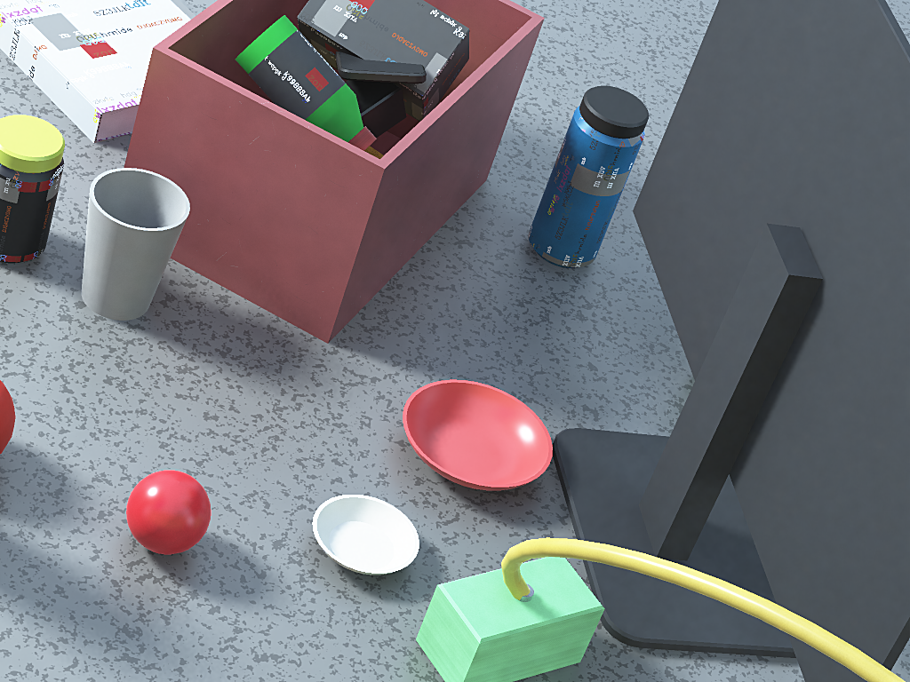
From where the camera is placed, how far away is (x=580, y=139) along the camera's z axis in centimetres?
192.9

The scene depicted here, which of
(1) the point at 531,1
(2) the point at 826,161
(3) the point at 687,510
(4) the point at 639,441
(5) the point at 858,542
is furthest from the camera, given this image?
(1) the point at 531,1

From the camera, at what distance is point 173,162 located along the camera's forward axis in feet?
5.964

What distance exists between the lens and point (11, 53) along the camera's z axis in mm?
2008

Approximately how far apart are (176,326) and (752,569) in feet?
1.535

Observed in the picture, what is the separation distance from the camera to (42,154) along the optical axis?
1.750 m

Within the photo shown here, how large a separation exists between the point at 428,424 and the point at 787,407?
11.78 inches

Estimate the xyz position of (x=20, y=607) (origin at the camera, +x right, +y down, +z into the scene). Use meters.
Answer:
(-0.281, 0.173, 1.544)

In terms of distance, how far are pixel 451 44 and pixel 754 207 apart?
31.9 centimetres

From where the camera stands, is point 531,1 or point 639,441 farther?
point 531,1

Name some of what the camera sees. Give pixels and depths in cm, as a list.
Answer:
- monitor (773, 346): 161.9 cm
- bottle (304, 83): 180.4 cm

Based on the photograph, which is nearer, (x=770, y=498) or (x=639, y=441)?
(x=770, y=498)

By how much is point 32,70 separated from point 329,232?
1.182 feet

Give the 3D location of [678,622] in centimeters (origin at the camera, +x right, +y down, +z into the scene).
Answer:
(15.9, 20.0, 169.4)

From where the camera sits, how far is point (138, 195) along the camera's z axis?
5.870ft

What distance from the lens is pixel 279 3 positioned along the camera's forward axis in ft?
6.431

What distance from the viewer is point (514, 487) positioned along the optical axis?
5.699 ft

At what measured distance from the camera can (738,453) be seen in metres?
1.682
